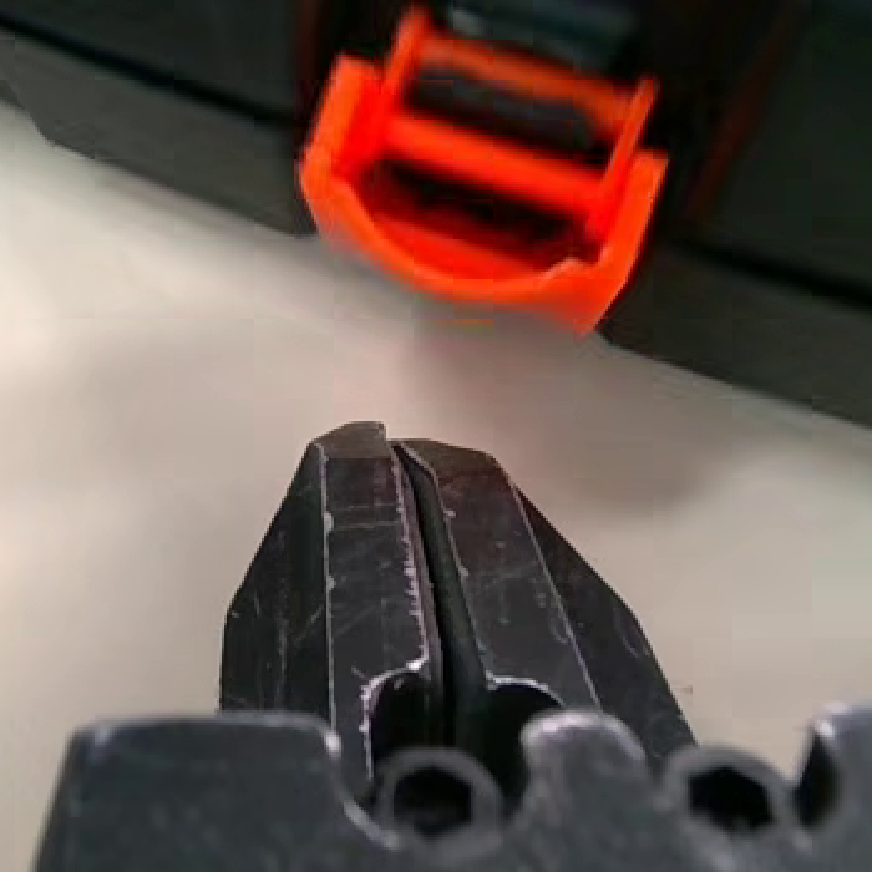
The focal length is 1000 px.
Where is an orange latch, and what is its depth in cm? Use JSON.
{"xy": [482, 175], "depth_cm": 8.8}
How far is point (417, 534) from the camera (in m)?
0.07
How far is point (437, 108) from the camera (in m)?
0.09
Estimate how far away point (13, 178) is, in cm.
13.2
